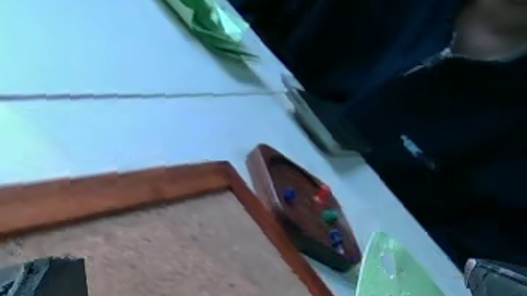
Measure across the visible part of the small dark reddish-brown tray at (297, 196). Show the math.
Actual size ~ 10.9 cm
Opposite edges: (259, 146), (352, 270)
Size in pixels = sqrt((352 - 259)**2 + (270 - 146)**2) = 155 px
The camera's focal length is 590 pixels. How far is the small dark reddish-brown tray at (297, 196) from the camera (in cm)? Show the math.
Depth = focal length * actual size / size in pixels = 590 * 10.9 / 155 = 41.5 cm
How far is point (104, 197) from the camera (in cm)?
24.1
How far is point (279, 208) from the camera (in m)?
0.37
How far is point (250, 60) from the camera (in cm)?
62.3
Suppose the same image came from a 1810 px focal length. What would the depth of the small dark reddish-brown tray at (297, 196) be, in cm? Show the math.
Depth = focal length * actual size / size in pixels = 1810 * 10.9 / 155 = 127.3 cm
